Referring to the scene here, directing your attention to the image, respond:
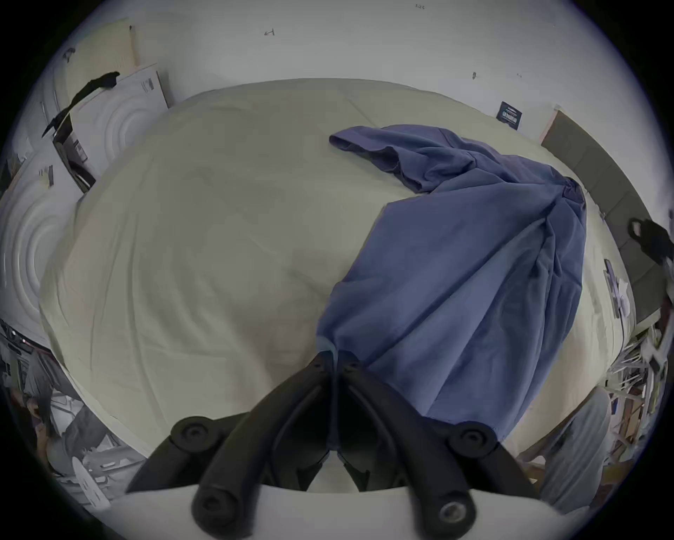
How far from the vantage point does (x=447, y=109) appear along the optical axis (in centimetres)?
37.6

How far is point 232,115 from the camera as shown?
0.253 metres

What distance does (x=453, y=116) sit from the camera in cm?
35.3

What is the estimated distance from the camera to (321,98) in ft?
0.961

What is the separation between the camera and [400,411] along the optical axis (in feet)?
0.191

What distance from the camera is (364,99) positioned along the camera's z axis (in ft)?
1.013
